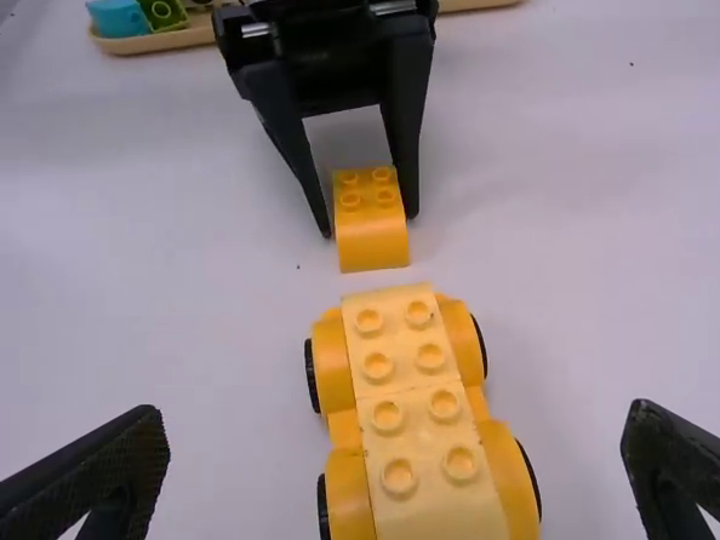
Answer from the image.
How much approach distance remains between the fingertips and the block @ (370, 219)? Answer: Roughly 12.7 cm.
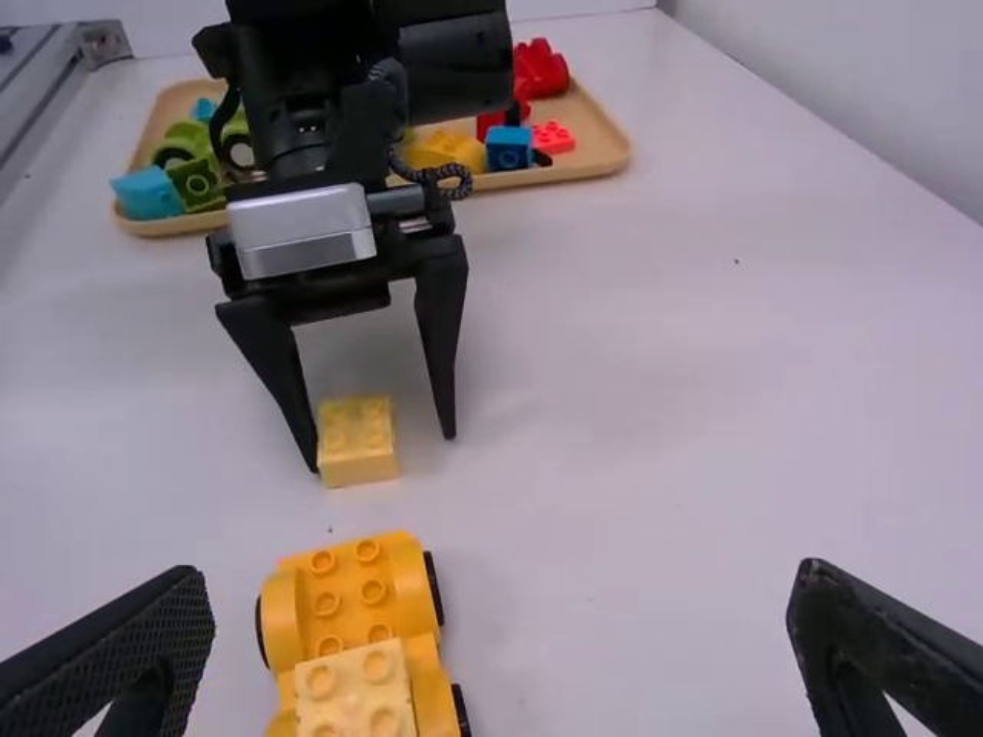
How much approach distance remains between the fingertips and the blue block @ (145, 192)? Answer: Roughly 32.6 cm.
